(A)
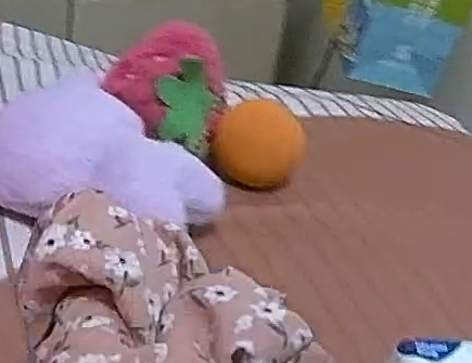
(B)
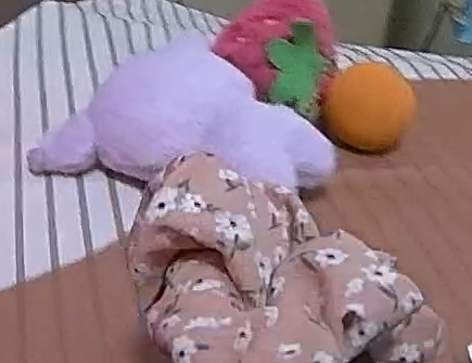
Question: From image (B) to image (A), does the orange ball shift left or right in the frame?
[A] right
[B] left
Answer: [B]

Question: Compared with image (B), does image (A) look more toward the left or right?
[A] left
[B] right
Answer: [B]

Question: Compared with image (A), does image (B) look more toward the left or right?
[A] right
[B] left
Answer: [B]

